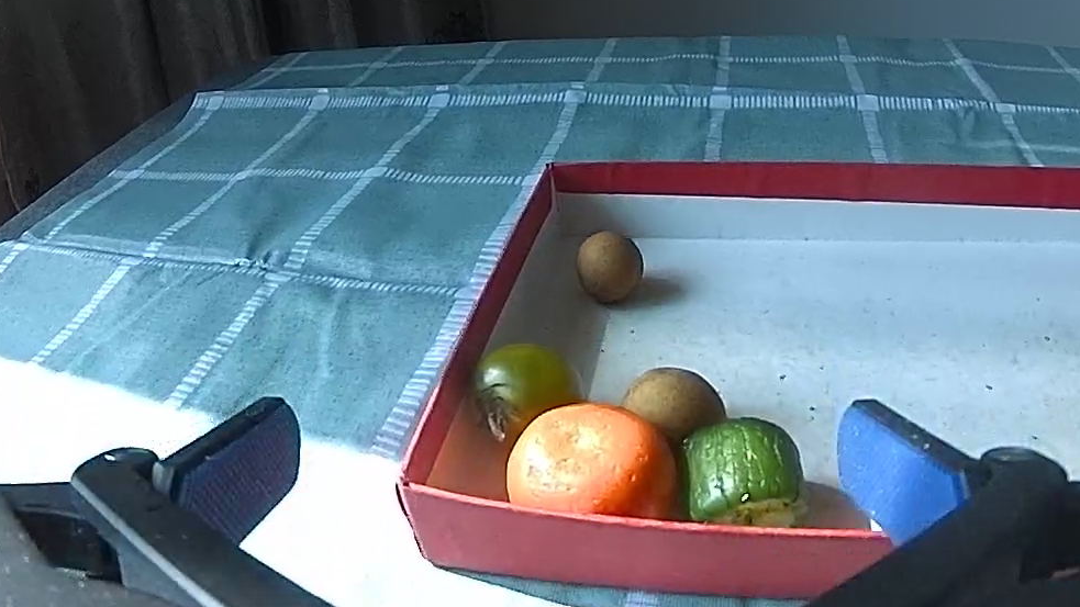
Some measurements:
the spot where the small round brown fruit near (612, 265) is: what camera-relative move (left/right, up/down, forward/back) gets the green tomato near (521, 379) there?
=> 3.0 cm right, then 2.8 cm up, then 7.2 cm forward.
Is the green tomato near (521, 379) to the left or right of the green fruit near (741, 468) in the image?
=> Left.
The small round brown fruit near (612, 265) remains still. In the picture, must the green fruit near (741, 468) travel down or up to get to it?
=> Up.
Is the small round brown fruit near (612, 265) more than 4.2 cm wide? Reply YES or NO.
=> NO.
